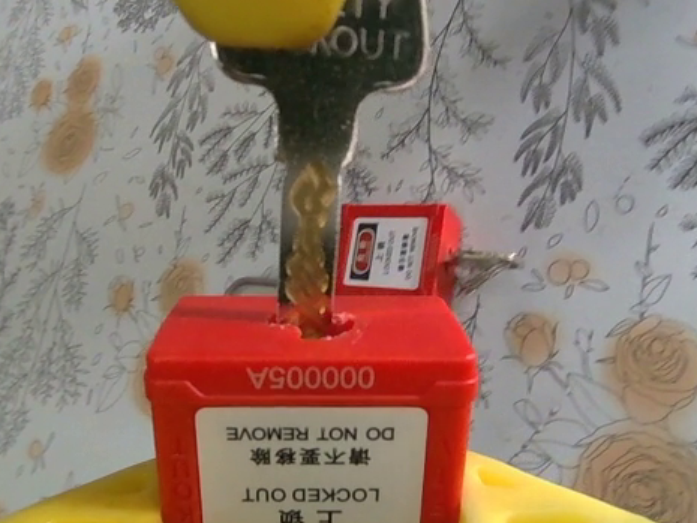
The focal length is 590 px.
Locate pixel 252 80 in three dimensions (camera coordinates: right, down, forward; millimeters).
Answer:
(-11, -20, 66)

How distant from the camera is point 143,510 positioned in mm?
70

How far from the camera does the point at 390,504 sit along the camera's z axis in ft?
0.229

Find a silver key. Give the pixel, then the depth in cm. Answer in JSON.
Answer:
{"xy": [321, 203], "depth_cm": 6.7}

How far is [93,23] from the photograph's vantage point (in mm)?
371

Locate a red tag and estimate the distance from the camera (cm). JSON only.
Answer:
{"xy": [390, 251], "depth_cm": 21.8}

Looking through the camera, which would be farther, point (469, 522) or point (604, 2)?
point (604, 2)

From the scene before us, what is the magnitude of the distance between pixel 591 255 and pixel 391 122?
101 millimetres

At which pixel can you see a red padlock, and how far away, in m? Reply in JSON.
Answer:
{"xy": [312, 466], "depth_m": 0.067}

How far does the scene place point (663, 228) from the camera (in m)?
0.205

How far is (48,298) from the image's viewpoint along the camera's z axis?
314mm

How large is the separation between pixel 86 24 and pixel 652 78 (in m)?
0.336

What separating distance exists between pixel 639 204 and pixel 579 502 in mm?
163

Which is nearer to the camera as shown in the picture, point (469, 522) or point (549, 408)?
point (469, 522)

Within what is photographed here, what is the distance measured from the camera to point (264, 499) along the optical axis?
2.68 inches

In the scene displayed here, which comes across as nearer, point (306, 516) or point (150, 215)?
point (306, 516)

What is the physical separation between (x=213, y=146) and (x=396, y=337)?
250mm

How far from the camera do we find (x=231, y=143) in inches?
11.53

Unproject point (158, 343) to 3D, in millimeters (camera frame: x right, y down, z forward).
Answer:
(-22, 10, 66)

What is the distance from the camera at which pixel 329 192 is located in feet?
0.220
